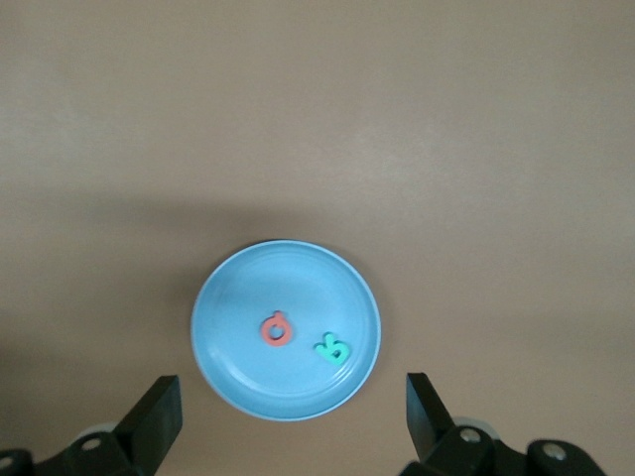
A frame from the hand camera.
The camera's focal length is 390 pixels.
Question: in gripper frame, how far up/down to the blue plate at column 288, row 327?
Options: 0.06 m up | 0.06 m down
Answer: 0.06 m down

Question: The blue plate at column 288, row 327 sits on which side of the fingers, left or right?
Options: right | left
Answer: left

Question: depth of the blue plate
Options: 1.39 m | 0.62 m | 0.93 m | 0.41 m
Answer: 0.41 m

